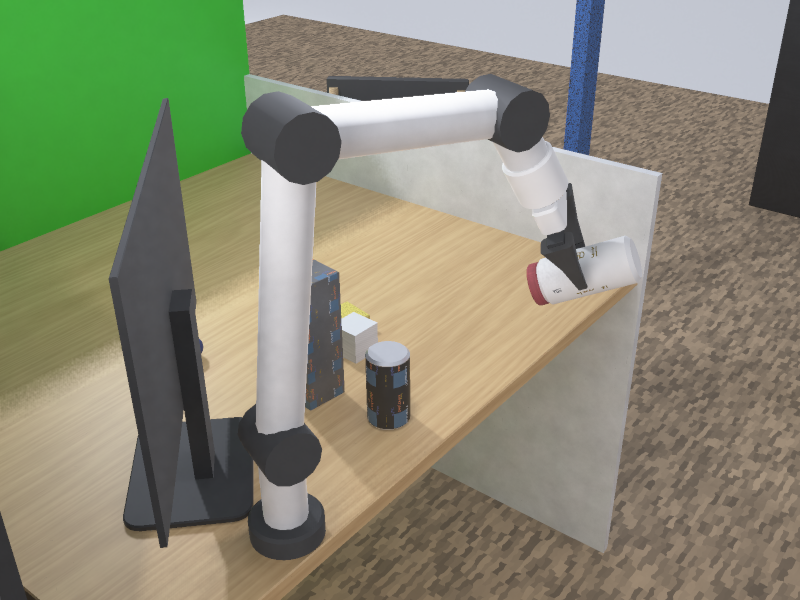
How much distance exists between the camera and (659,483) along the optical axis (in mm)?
2368

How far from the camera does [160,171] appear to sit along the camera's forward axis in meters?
1.14

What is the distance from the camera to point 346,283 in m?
1.75

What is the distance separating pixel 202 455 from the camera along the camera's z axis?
4.028ft

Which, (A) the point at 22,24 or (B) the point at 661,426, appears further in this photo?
(B) the point at 661,426

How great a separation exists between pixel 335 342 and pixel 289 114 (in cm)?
55.9

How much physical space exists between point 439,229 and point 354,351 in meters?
0.55

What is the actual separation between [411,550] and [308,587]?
10.39 inches

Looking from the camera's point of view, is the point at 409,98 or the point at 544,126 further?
the point at 544,126

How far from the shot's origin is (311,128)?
88.6cm

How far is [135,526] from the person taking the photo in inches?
46.05

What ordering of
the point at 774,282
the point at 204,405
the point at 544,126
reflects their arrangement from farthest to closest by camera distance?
1. the point at 774,282
2. the point at 204,405
3. the point at 544,126

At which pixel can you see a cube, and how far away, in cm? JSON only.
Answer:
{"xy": [357, 336], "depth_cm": 148.8}

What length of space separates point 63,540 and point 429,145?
27.13 inches

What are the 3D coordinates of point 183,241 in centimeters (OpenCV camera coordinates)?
(-32.0, -8.6, 133.0)

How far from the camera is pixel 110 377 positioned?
1.48 m

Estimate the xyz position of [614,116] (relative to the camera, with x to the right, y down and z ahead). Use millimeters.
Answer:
(1182, -1011, 4960)

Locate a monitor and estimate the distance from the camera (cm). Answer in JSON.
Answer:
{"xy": [170, 365], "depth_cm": 110.4}

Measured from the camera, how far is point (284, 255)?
952mm
